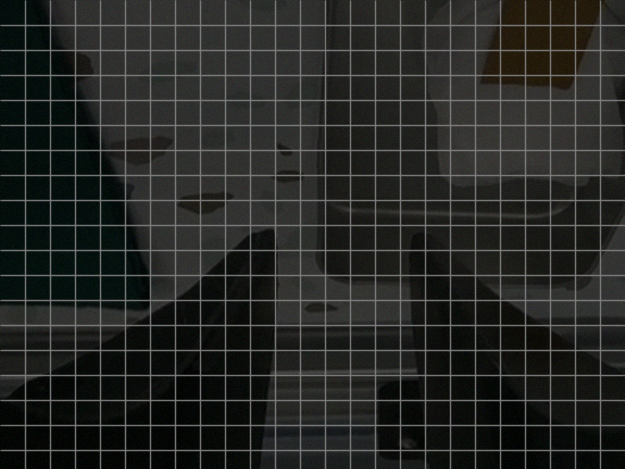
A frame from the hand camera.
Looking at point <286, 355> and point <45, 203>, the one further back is point <286, 355>.
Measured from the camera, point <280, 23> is 19.3 cm away.
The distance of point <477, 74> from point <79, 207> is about 13.8 cm.
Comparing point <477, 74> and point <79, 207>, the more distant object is point <79, 207>.
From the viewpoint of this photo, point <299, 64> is 20.4 cm away.
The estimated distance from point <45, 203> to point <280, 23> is 10.8 cm.
